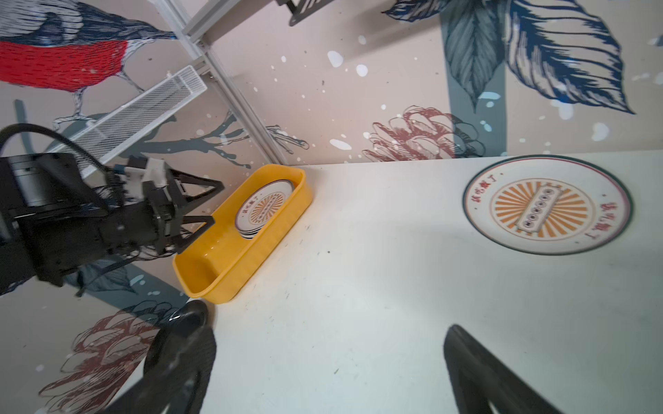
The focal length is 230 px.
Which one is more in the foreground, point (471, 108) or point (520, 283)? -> Point (520, 283).
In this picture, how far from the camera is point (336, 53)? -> 0.471 m, roughly.
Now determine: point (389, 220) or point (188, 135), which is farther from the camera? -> My answer is point (188, 135).
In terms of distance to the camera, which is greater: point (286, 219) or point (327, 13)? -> point (286, 219)
